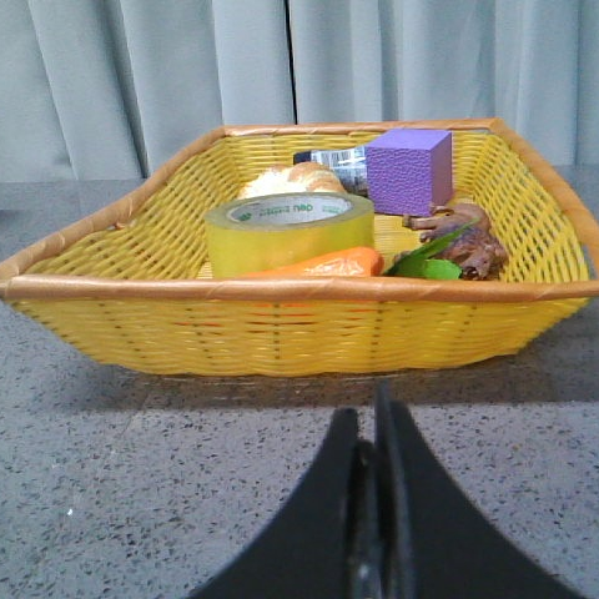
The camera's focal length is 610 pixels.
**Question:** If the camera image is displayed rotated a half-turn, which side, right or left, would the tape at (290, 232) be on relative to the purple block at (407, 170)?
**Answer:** right

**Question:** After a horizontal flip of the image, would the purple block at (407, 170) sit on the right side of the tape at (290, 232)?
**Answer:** no

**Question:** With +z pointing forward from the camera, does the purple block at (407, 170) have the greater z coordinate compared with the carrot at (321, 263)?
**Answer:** yes

